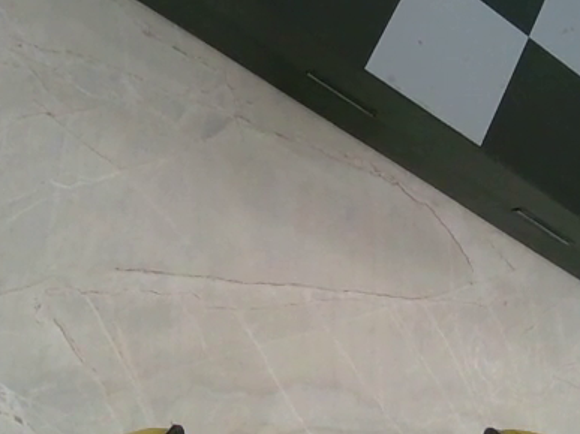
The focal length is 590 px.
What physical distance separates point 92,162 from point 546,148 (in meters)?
0.13

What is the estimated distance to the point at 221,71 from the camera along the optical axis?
18.9 centimetres

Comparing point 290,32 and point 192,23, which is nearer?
point 290,32

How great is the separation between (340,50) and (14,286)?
109 millimetres

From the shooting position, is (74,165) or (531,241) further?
(531,241)

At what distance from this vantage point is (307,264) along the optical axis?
18.8 cm

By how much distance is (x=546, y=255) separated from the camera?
0.21 m

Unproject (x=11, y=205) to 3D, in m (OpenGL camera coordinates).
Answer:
(-0.077, 0.003, -0.168)

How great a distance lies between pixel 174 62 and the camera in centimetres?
18.6

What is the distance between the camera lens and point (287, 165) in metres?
0.19

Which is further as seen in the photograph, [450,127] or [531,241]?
[531,241]

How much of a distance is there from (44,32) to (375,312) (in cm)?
13.1

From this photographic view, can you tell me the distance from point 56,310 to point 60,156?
44 mm

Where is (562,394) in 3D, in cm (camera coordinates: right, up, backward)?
(10.0, -6.5, -20.7)

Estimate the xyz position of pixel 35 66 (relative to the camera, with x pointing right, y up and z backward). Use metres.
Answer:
(-0.073, 0.043, -0.175)

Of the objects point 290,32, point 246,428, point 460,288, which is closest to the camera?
point 290,32

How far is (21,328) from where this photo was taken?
164mm

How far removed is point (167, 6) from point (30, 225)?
0.245ft

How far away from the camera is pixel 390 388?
0.623 ft

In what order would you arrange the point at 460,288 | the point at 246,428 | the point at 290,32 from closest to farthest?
1. the point at 290,32
2. the point at 246,428
3. the point at 460,288

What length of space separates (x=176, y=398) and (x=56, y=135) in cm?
8.3

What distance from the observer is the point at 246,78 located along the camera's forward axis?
0.626 feet

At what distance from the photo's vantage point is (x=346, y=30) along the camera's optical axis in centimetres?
15.7
